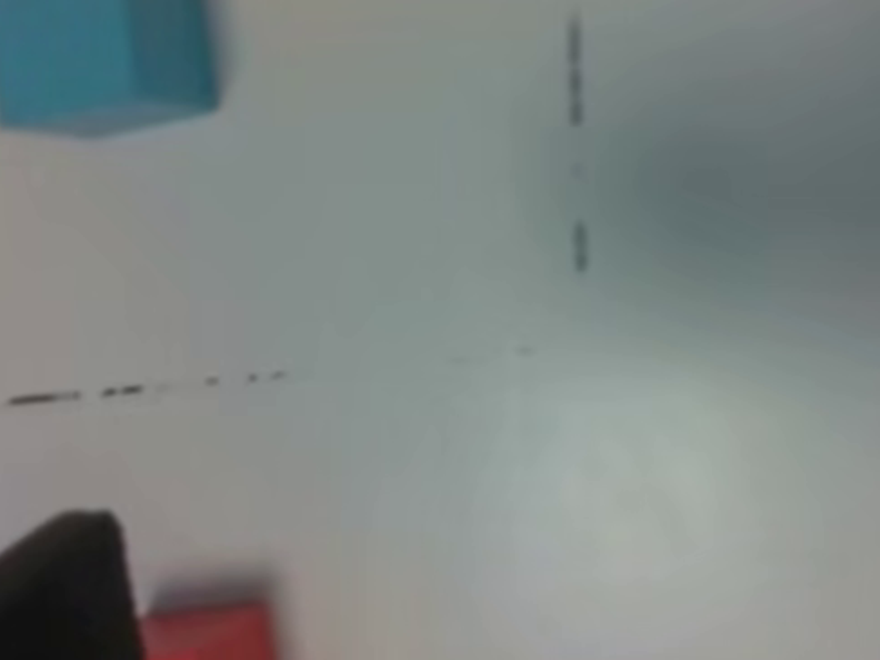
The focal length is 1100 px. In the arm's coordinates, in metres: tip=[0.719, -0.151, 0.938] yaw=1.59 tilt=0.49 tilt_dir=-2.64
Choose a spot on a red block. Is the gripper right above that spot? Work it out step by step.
Red block: pixel (208, 659)
Where the gripper would land: (689, 405)
Gap right in the image: about -0.129 m
Gap up in the image: about -0.070 m
Image right, in the arm's axes = (cos(yaw), sin(yaw)) = (cos(1.59), sin(1.59)) = (-0.019, 1.000)
Image up, in the arm's axes = (-sin(yaw), cos(yaw)) = (-1.000, -0.019)
Move = gap right * image right + gap up * image up = -0.129 * (-0.019, 1.000) + (-0.070) * (-1.000, -0.019) = (0.072, -0.128) m
Goal = tip + move = (0.719, -0.151) + (0.072, -0.128) = (0.791, -0.279) m
Length of the move = sqrt(0.072^2 + (-0.128)^2) = 0.147 m
Lined up (within 0.02 m)? 0.147 >= 0.02, so no
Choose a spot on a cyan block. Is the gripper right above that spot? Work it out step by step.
Cyan block: pixel (96, 22)
Where the gripper would land: (689, 405)
Gap right in the image: about -0.150 m
Gap up in the image: about 0.101 m
Image right, in the arm's axes = (cos(yaw), sin(yaw)) = (cos(1.59), sin(1.59)) = (-0.019, 1.000)
Image up, in the arm's axes = (-sin(yaw), cos(yaw)) = (-1.000, -0.019)
Move = gap right * image right + gap up * image up = -0.150 * (-0.019, 1.000) + 0.101 * (-1.000, -0.019) = (-0.098, -0.152) m
Goal = tip + move = (0.719, -0.151) + (-0.098, -0.152) = (0.621, -0.303) m
Length of the move = sqrt((-0.098)^2 + (-0.152)^2) = 0.181 m
Lined up (within 0.02 m)? 0.181 >= 0.02, so no
